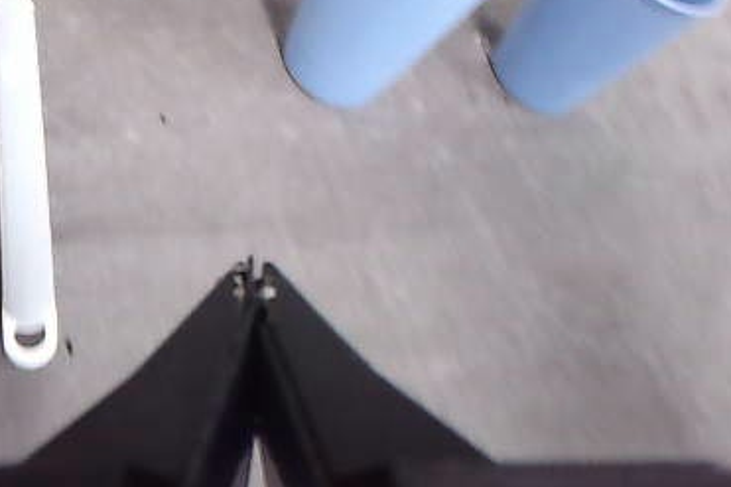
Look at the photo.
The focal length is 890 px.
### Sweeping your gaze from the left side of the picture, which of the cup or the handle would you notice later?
the cup

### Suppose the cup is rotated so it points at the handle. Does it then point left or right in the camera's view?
left

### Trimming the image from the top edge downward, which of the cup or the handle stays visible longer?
the handle

